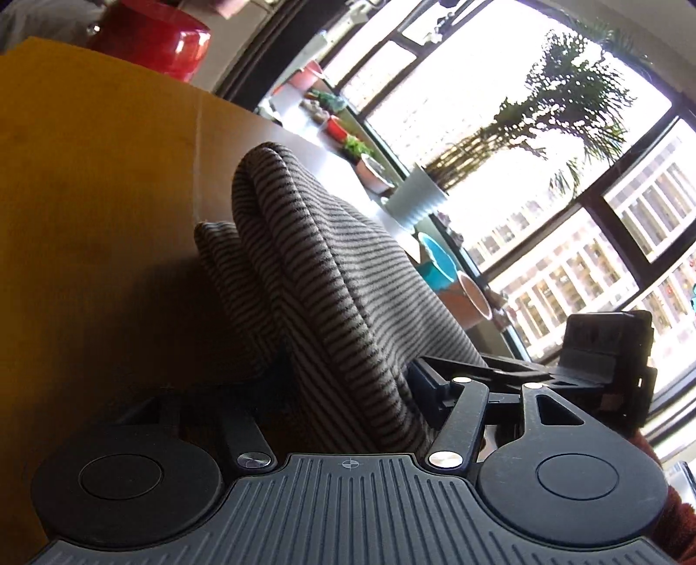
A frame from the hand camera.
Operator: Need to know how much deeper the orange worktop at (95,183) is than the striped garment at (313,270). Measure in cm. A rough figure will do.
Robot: 3 centimetres
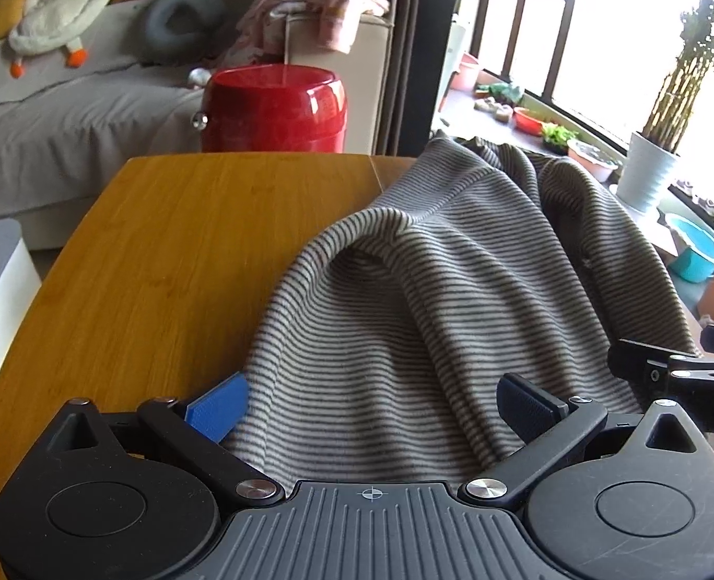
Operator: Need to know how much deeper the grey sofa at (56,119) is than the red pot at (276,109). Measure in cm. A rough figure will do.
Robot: 19 centimetres
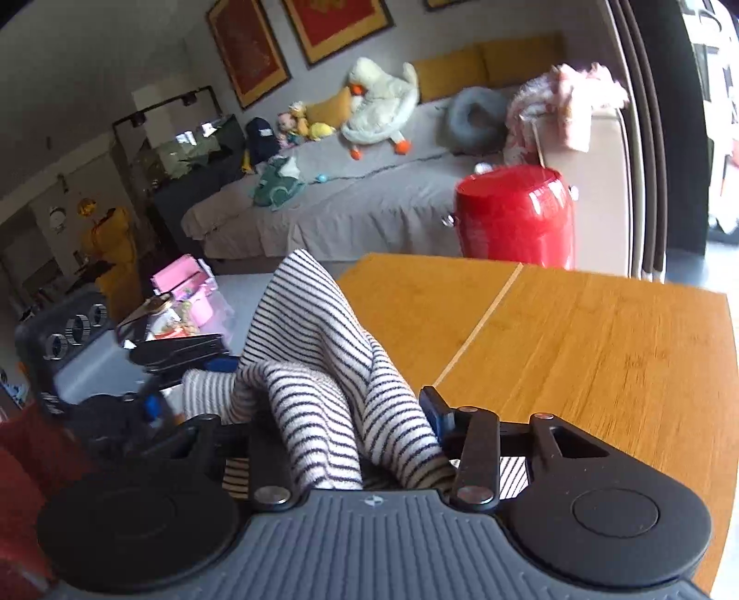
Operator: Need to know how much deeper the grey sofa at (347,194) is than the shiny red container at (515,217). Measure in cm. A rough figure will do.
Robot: 85 centimetres
